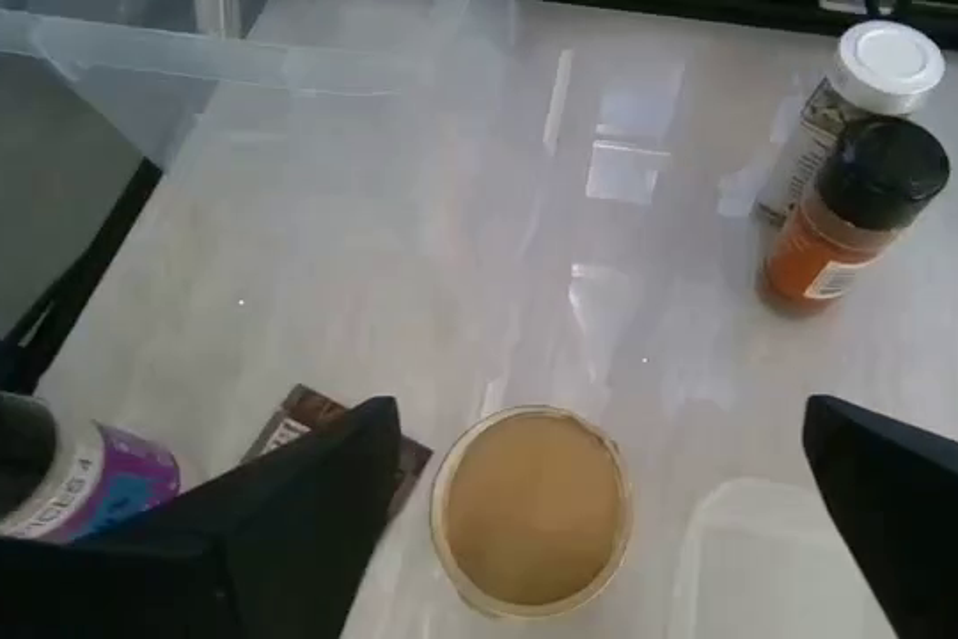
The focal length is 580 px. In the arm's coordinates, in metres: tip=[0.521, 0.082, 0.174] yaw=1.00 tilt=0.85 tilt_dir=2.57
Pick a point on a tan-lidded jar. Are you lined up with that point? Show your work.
Tan-lidded jar: pixel (533, 512)
Going straight down, the gripper lands at: (589, 490)
Error right in the picture ≈ -0.016 m
Error up in the picture ≈ -0.006 m
Picture right, in the arm's axes = (cos(yaw), sin(yaw)) = (cos(1.00), sin(1.00)) = (0.540, 0.841)
Picture up, in the arm's axes = (-sin(yaw), cos(yaw)) = (-0.841, 0.540)
Move = error right · picture right + error up · picture up = -0.016 · (0.540, 0.841) + (-0.006) · (-0.841, 0.540) = (-0.004, -0.017) m
Goal = tip + move = (0.521, 0.082) + (-0.004, -0.017) = (0.517, 0.065) m
Length of the move = √((-0.004)² + (-0.017)²) = 0.017 m
Lined up (within 0.02 m)? 0.017 < 0.02, so yes
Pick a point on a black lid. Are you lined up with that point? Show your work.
Black lid: pixel (884, 174)
Going straight down, the gripper lands at: (589, 490)
Error right in the picture ≈ 0.120 m
Error up in the picture ≈ 0.121 m
Picture right, in the arm's axes = (cos(yaw), sin(yaw)) = (cos(1.00), sin(1.00)) = (0.540, 0.841)
Picture up, in the arm's axes = (-sin(yaw), cos(yaw)) = (-0.841, 0.540)
Move = error right · picture right + error up · picture up = 0.120 · (0.540, 0.841) + 0.121 · (-0.841, 0.540) = (-0.037, 0.166) m
Goal = tip + move = (0.521, 0.082) + (-0.037, 0.166) = (0.484, 0.248) m
Length of the move = √((-0.037)² + 0.166²) = 0.170 m
Lined up (within 0.02 m)? 0.170 ≥ 0.02, so no
